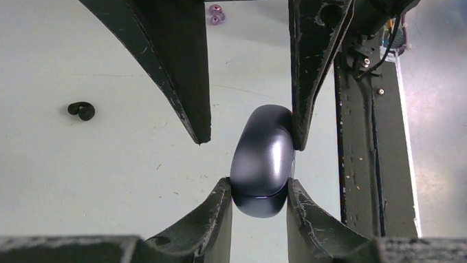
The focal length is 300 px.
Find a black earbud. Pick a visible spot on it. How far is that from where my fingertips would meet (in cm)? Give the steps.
Where the fingertips would meet: at (262, 188), depth: about 14.9 cm
Black earbud: at (82, 108), depth: about 33.3 cm
Ahead = object depth - fingertip depth = 33.3 - 14.9 = 18.4 cm
Right of the fingertips: about -20.7 cm
Down from the fingertips: about -6.7 cm
Straight-line distance = sqrt(ahead^2 + right^2 + down^2) = sqrt(18.4^2 + (-20.7)^2 + (-6.7)^2) = 28.5 cm
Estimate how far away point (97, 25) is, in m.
0.380
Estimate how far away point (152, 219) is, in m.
0.330
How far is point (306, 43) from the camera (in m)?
0.108
